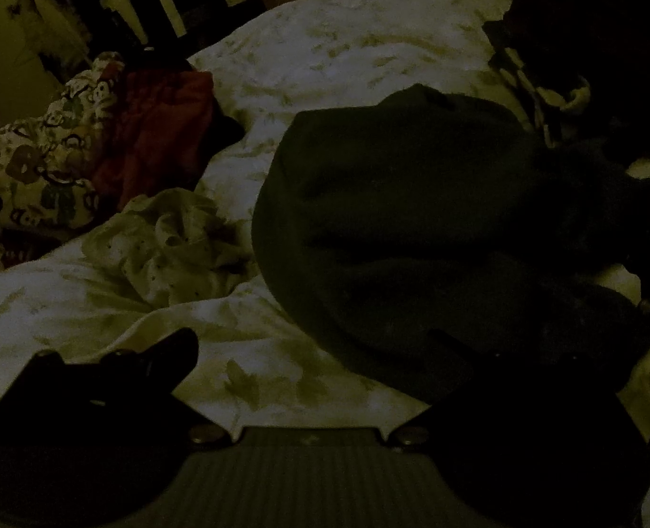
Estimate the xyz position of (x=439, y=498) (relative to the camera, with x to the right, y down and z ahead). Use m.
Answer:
(0.020, 0.040, 0.048)

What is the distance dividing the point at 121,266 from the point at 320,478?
0.384 meters

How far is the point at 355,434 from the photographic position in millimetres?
68

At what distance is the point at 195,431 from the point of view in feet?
0.213

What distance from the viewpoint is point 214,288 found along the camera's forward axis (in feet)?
1.236

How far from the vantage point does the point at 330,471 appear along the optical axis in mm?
56

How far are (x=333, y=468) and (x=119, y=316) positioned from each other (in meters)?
0.323

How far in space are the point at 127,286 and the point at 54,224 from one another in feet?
0.787

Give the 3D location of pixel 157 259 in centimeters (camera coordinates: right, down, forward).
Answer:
(-18.7, -0.4, 36.6)

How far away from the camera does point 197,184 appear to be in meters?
0.556

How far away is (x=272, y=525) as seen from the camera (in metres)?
0.043

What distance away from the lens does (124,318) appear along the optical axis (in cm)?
30.8

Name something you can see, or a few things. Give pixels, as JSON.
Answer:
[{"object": "dark fleece garment", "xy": [400, 236]}, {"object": "pale leaf-print duvet", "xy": [329, 51]}]

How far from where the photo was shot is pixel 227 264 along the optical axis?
40.3 centimetres
